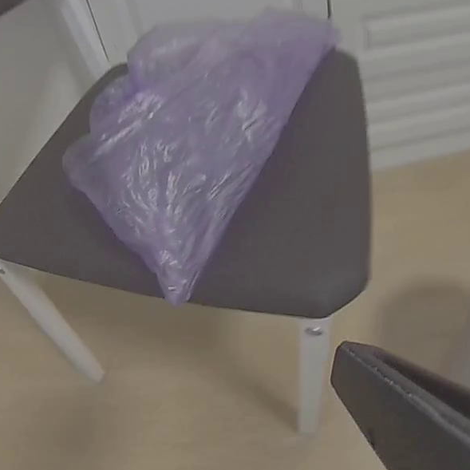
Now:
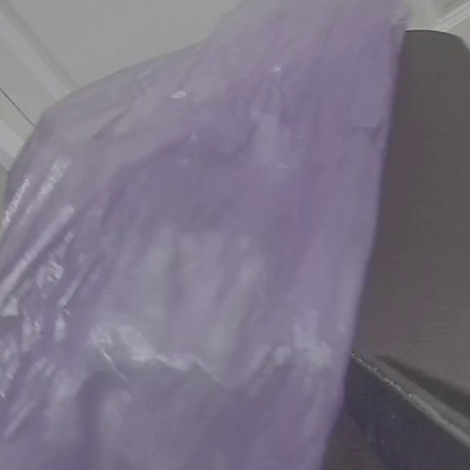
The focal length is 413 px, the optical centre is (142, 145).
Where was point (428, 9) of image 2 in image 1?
[358, 43]
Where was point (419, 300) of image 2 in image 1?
[305, 129]
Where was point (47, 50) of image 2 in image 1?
out of view
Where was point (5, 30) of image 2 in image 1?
out of view
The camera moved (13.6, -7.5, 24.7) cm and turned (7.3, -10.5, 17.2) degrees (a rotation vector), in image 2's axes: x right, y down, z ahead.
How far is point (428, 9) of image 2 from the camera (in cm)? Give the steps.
Same point in image 1: (358, 43)
Lens distortion: too large to triangulate
Estimated depth ~ 39.0 cm
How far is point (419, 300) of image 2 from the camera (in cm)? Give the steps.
Same point in image 1: (305, 129)
Lens distortion: too large to triangulate
Estimated depth ~ 11.1 cm
